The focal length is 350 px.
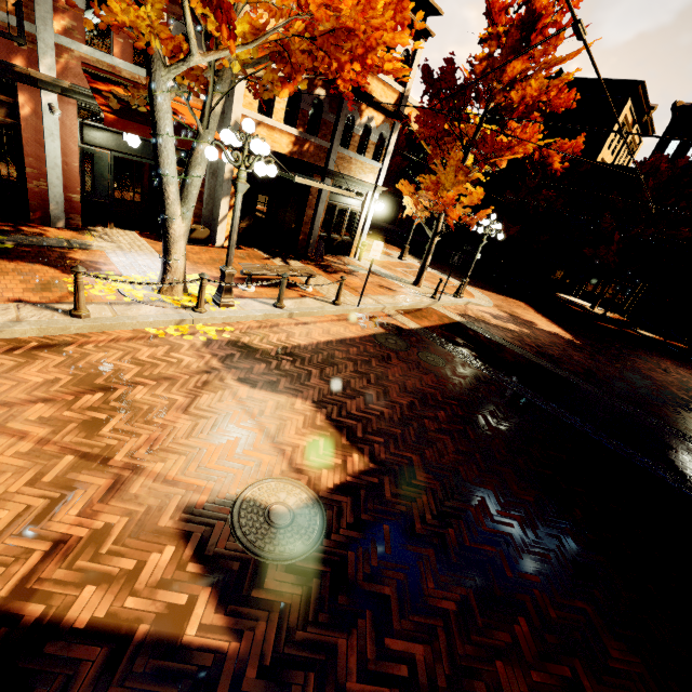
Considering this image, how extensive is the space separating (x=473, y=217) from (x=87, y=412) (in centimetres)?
1331

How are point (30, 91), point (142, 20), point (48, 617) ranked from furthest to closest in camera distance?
point (30, 91) → point (142, 20) → point (48, 617)

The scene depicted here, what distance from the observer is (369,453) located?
5070 millimetres

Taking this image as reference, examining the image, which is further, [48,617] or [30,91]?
[30,91]

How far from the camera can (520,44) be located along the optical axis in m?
10.1

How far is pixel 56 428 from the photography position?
3.95m

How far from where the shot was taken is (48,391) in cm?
439

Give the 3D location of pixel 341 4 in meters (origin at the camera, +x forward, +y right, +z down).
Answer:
(5.13, -0.07, -5.06)

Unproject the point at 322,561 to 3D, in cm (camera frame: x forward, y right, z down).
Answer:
(347, -23, 217)

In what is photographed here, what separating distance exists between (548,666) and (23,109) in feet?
44.0

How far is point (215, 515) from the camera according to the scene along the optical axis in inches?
141

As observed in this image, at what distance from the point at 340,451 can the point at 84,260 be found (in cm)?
746

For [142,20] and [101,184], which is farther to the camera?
[101,184]

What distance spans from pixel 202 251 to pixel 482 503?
10.3 m

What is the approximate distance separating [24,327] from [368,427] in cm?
540

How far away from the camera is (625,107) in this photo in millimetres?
25406

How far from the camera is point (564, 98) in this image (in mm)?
11484

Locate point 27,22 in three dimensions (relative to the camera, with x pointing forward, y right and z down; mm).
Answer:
(7344, -6759, -6873)

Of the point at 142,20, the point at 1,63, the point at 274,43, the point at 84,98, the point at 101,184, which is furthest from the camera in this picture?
the point at 101,184

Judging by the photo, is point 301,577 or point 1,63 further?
point 1,63

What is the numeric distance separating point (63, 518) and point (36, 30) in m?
10.3

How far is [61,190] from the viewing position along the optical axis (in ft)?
29.3

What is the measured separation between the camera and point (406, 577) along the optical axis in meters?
3.57
